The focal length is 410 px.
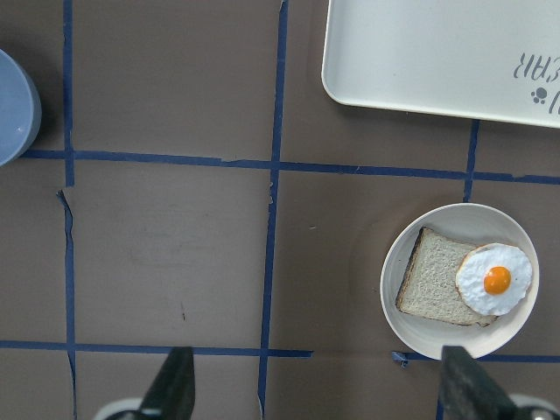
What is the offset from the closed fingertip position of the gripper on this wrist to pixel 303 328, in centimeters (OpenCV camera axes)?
(1.4, 9.1, 35.6)

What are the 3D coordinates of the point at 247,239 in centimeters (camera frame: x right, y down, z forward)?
(-4.3, 3.4, 49.6)

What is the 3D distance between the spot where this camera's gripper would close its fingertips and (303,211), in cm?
34.0

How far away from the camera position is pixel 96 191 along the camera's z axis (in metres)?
0.48

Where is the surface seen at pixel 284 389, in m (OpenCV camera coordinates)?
(0.003, 0.231, 0.526)

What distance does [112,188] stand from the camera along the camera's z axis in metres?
0.48

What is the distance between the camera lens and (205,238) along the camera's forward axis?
19.40 inches

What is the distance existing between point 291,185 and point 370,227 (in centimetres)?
11.1

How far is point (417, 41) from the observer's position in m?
0.47

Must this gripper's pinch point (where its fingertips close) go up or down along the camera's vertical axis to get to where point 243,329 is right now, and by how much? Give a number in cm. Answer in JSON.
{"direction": "down", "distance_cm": 9.1}

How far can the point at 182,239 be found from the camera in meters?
0.49

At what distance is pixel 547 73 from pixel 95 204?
1.844ft

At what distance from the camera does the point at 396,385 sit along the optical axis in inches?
21.01

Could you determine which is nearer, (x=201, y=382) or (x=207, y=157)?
(x=207, y=157)

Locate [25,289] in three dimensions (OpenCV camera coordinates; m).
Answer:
(-0.310, 0.094, 0.489)

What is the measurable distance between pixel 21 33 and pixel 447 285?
0.57 meters

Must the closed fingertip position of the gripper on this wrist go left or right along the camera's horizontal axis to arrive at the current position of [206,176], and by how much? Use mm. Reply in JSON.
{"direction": "left", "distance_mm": 102}

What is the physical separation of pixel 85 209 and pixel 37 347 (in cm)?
18.6

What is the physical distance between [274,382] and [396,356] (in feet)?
0.53

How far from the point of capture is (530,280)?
498mm

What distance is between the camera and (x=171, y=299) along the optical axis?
501 millimetres

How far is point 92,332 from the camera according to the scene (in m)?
0.50

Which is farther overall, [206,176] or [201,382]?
[201,382]

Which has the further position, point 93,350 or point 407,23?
point 93,350

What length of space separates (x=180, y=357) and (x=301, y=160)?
1.220 feet
